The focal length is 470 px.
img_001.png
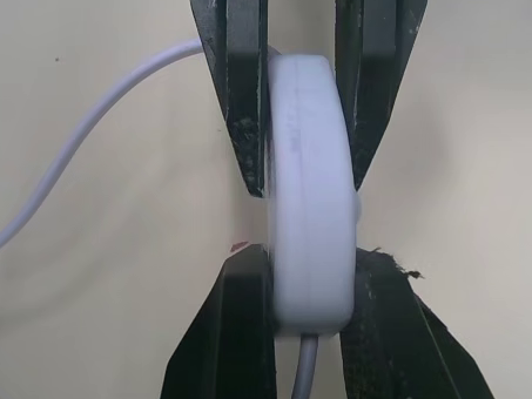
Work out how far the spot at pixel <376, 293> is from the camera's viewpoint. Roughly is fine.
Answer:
3 inches
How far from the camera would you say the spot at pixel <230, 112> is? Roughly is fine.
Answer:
3 inches
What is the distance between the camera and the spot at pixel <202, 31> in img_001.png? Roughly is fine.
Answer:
3 inches
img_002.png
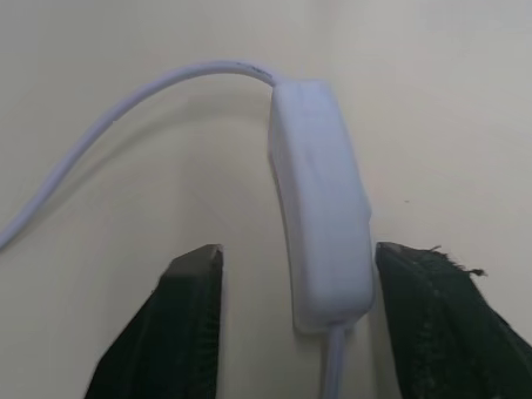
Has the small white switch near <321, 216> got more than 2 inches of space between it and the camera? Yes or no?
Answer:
yes
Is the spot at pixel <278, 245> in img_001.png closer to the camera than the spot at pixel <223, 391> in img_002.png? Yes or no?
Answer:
yes
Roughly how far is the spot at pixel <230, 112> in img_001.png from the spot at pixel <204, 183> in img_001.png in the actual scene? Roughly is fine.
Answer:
4 inches
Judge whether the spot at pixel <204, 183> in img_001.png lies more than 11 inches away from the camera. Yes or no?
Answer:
no
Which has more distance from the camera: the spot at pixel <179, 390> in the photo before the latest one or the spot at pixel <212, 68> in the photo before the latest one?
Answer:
the spot at pixel <212, 68> in the photo before the latest one
